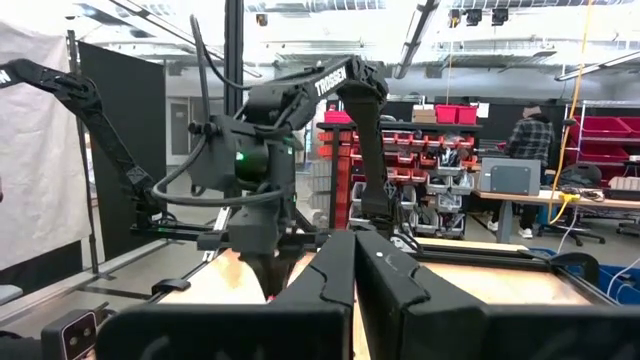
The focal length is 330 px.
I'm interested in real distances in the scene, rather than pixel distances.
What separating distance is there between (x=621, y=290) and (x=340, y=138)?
209.9 centimetres

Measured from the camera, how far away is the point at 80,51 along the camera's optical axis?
7.476ft

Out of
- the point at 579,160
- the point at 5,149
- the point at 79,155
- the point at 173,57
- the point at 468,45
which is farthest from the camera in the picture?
the point at 173,57

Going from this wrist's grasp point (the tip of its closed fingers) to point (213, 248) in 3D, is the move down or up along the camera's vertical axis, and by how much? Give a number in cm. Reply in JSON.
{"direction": "down", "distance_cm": 11.4}

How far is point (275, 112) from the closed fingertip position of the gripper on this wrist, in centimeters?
27.8

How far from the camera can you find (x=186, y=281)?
573 millimetres

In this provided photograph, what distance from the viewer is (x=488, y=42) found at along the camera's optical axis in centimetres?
425.5

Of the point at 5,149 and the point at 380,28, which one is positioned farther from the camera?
the point at 380,28

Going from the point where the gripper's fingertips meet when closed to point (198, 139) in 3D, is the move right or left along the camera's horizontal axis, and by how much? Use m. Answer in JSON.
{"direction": "left", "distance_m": 0.135}

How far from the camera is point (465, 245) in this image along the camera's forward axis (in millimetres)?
783

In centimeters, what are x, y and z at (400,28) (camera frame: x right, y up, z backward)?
(101.7, 198.9, -419.8)

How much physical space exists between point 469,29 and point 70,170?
445.7 centimetres

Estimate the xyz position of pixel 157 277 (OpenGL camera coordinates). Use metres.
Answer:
(-1.282, -0.749, -2.497)

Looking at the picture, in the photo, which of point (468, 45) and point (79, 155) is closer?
point (79, 155)

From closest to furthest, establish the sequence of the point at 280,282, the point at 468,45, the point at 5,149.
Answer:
1. the point at 280,282
2. the point at 5,149
3. the point at 468,45

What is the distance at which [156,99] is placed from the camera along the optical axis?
297.4cm

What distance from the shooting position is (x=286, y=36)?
14.572ft

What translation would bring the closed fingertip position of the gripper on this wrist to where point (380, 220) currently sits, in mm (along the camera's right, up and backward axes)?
(121, -71, -627)

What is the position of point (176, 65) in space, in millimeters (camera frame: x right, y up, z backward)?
(-2171, 1718, -4781)

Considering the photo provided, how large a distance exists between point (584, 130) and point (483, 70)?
1590mm

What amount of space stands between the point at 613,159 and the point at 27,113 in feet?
17.037

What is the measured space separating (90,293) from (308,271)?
9.141ft

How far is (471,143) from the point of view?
2.092m

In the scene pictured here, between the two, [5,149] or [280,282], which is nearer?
[280,282]

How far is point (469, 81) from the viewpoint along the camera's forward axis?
460.1 centimetres

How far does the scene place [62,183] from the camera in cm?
227.7

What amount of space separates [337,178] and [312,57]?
275.5 cm
